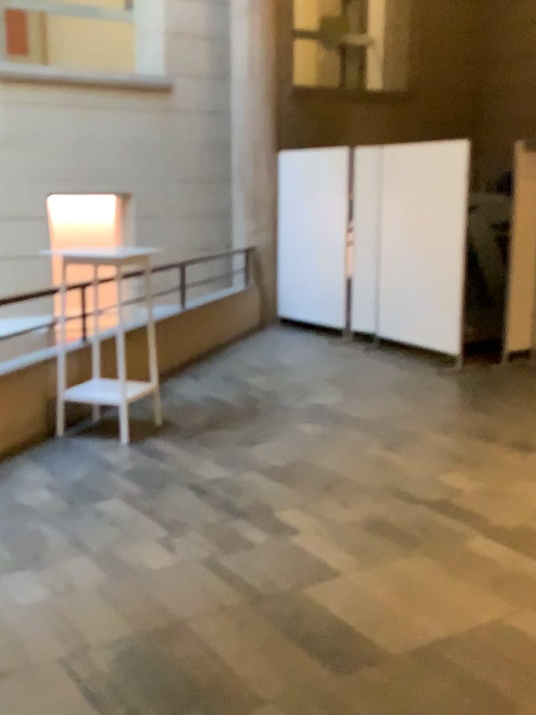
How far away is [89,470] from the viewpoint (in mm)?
4940

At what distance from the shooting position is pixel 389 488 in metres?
4.67

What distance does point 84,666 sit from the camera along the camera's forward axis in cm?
302

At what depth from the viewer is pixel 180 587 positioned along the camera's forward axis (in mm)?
3585

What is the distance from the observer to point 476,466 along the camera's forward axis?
16.3 feet

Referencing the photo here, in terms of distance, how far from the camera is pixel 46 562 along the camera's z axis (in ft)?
12.5

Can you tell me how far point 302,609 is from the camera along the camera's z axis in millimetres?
3414

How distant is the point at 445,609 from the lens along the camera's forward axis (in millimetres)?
3419
